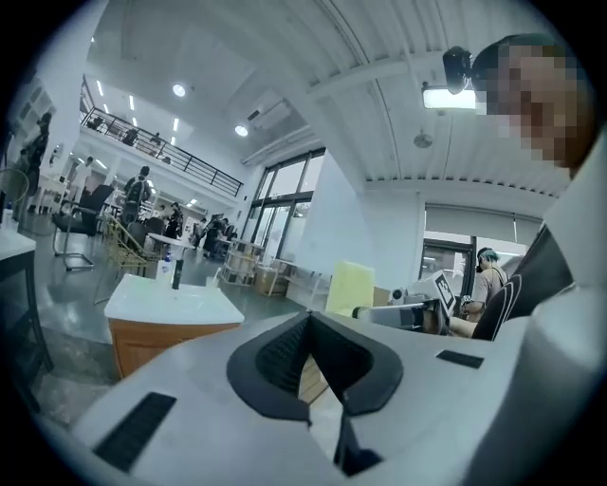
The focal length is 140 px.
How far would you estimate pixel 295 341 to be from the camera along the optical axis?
0.279 feet

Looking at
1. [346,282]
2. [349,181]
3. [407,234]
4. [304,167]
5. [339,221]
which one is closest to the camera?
[346,282]

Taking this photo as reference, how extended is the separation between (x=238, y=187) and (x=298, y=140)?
10.812 feet

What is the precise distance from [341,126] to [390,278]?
2.305 meters

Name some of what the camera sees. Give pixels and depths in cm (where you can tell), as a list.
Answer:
- cabinet [156,343]
- cloth [348,284]: 15.2 cm

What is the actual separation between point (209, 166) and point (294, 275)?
18.607 ft

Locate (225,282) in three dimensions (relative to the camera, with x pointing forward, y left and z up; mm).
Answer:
(2557, 1615, -769)

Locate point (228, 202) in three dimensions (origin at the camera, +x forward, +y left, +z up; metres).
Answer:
(5.481, 3.329, 1.727)

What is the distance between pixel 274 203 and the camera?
4.820 m

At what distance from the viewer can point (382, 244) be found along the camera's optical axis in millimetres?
2246

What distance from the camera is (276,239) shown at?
4239 mm

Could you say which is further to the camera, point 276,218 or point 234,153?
point 234,153

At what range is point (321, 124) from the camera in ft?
4.676

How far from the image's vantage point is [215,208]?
5.201 m

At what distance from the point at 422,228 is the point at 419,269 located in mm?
655

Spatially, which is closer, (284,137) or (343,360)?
(343,360)

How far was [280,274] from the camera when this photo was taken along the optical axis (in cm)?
276.5

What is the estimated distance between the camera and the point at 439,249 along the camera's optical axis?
1881mm
